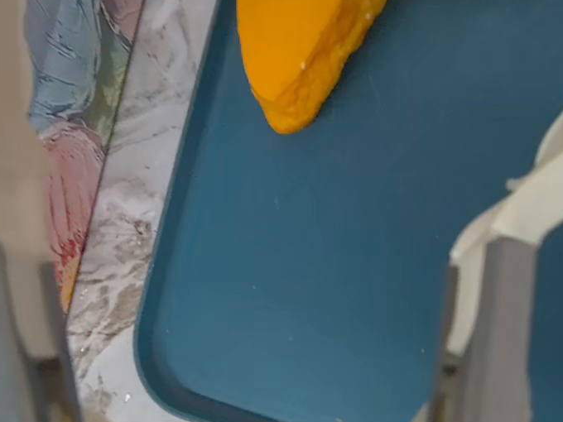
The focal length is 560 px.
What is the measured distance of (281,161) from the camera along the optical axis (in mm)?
268

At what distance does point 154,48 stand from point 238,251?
0.132 meters

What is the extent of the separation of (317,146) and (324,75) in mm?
34

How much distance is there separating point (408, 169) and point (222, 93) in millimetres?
105

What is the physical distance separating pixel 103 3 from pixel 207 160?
99 mm

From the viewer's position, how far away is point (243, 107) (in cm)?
28.4

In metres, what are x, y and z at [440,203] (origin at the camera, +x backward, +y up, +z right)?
(-0.238, 0.002, 0.067)

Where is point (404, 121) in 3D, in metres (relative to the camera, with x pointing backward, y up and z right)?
(-0.254, 0.037, 0.054)

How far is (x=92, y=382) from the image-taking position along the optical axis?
27.4 centimetres

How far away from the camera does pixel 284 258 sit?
0.254 meters

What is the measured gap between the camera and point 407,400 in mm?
221

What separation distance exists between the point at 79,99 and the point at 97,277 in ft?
0.283

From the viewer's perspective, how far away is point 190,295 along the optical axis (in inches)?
10.44

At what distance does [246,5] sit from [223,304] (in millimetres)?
127

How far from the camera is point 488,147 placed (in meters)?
0.239

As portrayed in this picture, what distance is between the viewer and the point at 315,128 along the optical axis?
26.7cm

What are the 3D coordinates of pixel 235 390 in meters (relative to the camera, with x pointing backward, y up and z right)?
(-0.245, -0.076, -0.021)

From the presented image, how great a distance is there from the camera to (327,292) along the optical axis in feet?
0.799
